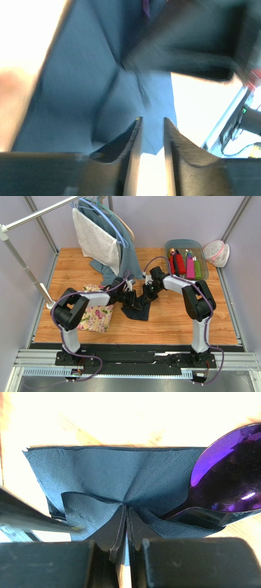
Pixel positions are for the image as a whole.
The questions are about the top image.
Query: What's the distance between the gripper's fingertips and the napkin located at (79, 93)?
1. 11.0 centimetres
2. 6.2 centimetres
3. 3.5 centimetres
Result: 2
